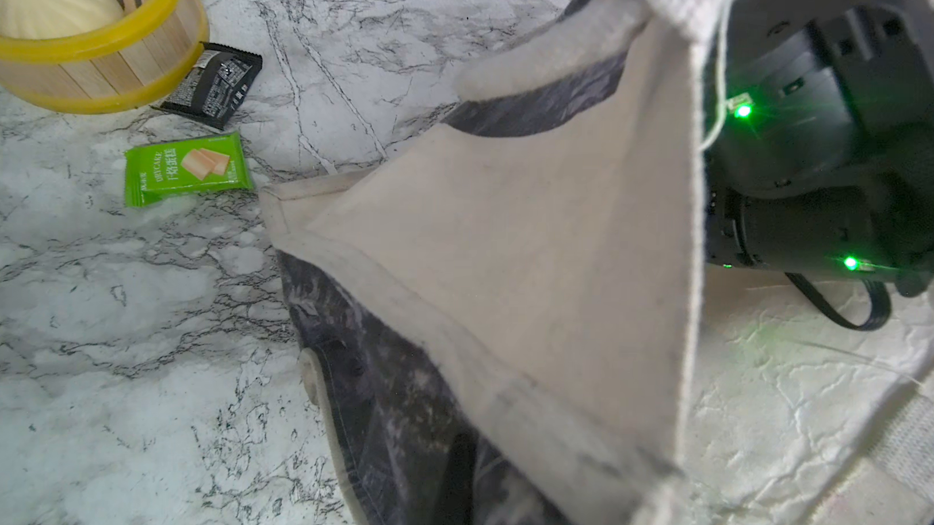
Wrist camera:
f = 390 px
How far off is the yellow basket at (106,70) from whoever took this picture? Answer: About 28.2 centimeters
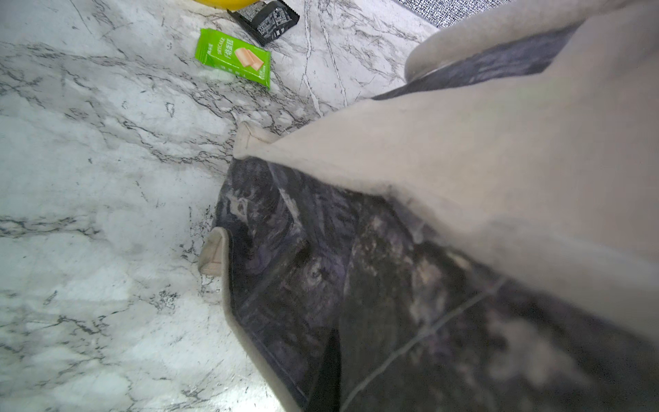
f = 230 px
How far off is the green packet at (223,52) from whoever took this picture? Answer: About 26.4 centimeters
